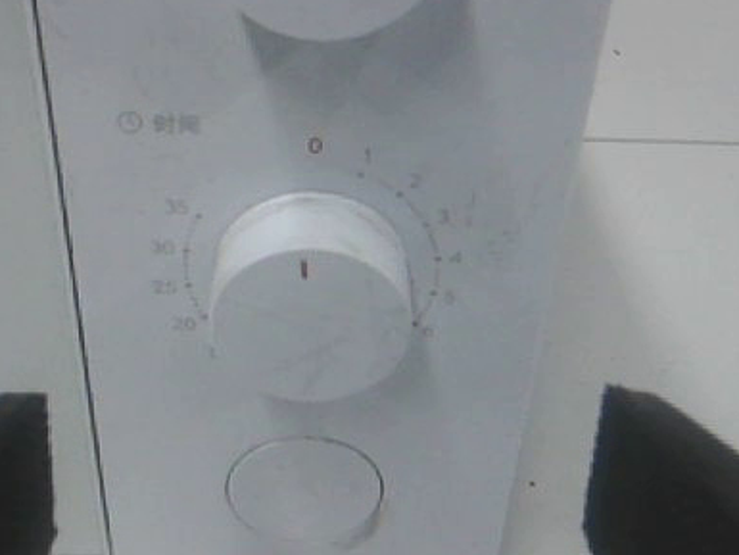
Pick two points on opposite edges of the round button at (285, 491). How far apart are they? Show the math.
True size: about 3.7 cm
Opposite edges: (225, 491), (382, 491)
Apparent size = 382 - 225 = 157 px
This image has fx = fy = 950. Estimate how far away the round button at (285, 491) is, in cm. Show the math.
Distance = focal length * true size / apparent size = 950 * 3.7 / 157 = 22.4 cm
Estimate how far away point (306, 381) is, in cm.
18.4
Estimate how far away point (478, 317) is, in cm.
19.6
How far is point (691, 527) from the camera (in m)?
0.094
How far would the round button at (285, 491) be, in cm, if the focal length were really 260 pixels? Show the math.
Distance = focal length * true size / apparent size = 260 * 3.7 / 157 = 6.1 cm
